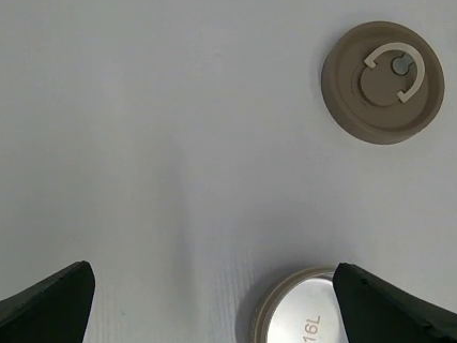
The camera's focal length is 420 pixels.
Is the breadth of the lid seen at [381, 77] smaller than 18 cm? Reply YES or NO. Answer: YES.
